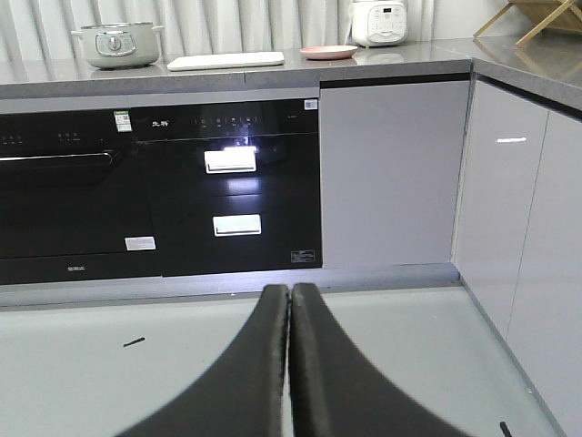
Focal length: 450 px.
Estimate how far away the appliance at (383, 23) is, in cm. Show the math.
True size ≈ 20.9 cm
Endpoints: (352, 23), (406, 23)
Size in pixels = 406 - 352 = 54 px
Depth = focal length * true size / size in pixels = 450 * 20.9 / 54 = 174.2 cm
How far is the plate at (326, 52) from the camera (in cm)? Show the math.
True size ≈ 17.2 cm
Endpoints: (302, 52), (353, 52)
Size in pixels = 353 - 302 = 51 px
Depth = focal length * true size / size in pixels = 450 * 17.2 / 51 = 151.8 cm
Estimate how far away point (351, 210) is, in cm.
154.7
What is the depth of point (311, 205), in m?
1.540
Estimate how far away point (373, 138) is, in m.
1.438
